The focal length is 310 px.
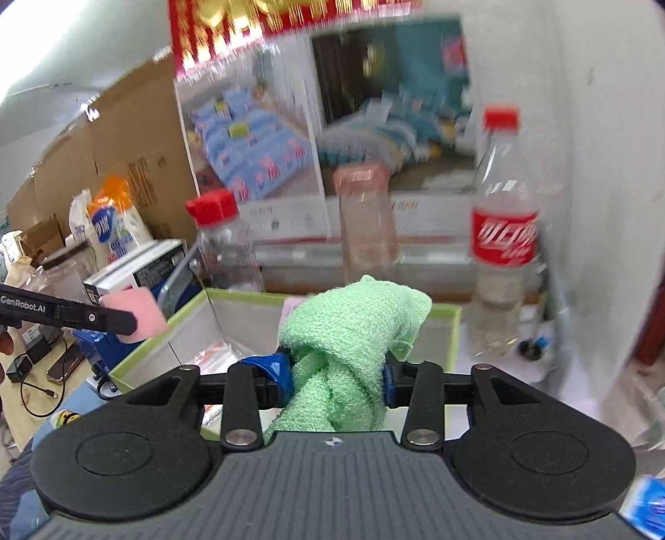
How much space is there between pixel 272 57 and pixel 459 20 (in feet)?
0.77

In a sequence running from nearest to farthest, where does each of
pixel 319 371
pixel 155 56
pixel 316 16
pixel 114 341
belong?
1. pixel 319 371
2. pixel 316 16
3. pixel 114 341
4. pixel 155 56

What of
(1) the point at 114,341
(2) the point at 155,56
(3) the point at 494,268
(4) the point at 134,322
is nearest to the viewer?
(4) the point at 134,322

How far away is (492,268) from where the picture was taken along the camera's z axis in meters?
0.24

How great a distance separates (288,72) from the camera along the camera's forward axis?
1.082ft

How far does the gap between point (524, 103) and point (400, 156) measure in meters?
0.17

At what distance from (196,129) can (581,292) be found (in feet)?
1.84

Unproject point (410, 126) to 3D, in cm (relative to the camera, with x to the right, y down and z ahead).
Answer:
(9.0, -17.0, 32.9)

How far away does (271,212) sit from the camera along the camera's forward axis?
43.2cm

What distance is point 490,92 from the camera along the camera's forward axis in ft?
0.92

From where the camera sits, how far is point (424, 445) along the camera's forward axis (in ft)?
0.17

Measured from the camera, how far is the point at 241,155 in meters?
0.40

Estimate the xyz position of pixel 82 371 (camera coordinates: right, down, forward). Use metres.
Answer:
(-0.450, 0.180, 0.396)

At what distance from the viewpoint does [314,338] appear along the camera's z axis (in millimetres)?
110

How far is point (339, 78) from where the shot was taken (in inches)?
12.60

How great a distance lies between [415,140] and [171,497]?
1.238ft

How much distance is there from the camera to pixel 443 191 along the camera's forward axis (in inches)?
14.02

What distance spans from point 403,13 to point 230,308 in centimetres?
40.1

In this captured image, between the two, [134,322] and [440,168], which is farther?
[440,168]

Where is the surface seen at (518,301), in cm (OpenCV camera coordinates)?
(17.1, 2.8, 25.2)

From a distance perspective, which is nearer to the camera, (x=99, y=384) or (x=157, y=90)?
(x=99, y=384)

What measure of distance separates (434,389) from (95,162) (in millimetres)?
771

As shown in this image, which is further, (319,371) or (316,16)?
(316,16)
